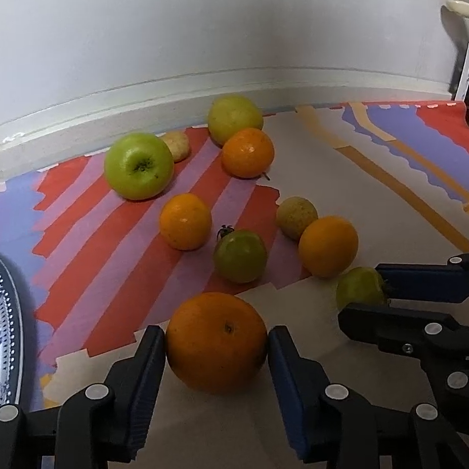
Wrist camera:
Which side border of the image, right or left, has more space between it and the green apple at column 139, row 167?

right

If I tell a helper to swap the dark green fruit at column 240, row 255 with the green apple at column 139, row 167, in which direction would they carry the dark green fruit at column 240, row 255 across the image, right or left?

left

